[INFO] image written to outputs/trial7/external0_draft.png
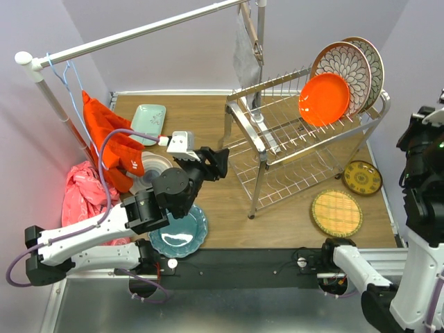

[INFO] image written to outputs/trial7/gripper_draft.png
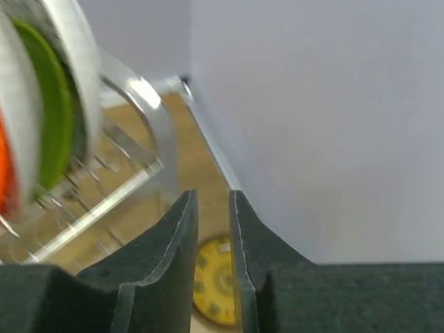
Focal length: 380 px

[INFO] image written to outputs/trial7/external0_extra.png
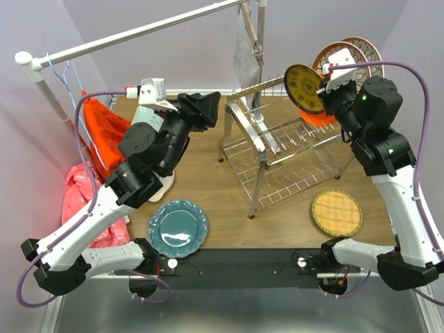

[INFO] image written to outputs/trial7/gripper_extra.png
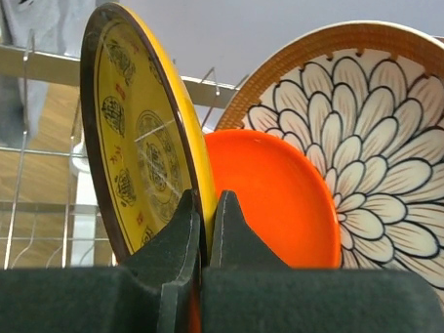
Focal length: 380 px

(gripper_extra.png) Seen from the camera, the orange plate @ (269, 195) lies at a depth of 23.9 cm.
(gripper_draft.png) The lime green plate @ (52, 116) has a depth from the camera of 24.0 cm.
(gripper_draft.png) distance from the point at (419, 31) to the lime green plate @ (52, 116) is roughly 29.5 cm
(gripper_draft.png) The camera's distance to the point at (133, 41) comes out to 76.3 cm.
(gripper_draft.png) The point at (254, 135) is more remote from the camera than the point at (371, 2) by 31.3 cm.
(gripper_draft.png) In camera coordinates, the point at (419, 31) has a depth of 31.3 cm.
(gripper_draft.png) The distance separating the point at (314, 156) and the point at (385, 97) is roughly 15.9 cm.
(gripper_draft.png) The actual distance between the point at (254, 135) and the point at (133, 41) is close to 32.4 cm.
